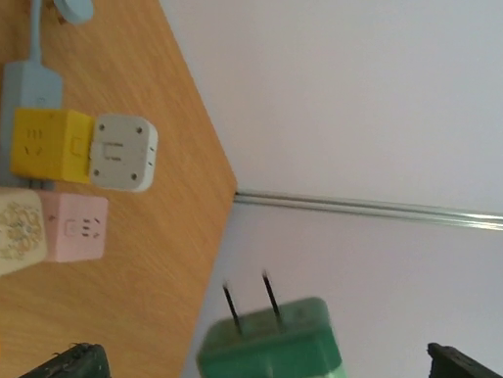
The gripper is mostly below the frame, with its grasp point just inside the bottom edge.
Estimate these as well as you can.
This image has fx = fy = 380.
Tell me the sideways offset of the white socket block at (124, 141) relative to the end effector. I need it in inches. Close to 4.8 inches left.
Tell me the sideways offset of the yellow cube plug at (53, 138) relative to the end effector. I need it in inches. Close to 7.0 inches left.
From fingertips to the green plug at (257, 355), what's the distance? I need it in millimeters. It's 9 millimeters.
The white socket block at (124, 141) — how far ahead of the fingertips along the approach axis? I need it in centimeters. It's 25.6 centimeters.
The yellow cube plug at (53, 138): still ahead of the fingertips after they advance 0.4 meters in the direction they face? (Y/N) N
